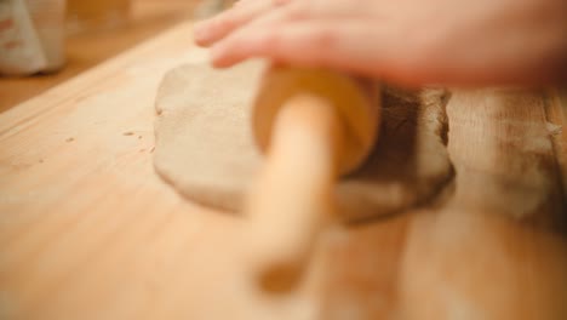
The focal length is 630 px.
closer one? the spot at pixel x=342, y=34 / the rolled out dough at x=234, y=159
Reply in plain English.
The spot at pixel x=342, y=34 is nearer.

For this image, is the camera closer to the spot at pixel x=534, y=156 or not, when compared with the spot at pixel x=308, y=90? (Y/N)
N

Depth reading at the spot at pixel x=195, y=247? Reply in plain English.
I'd estimate 33 centimetres.

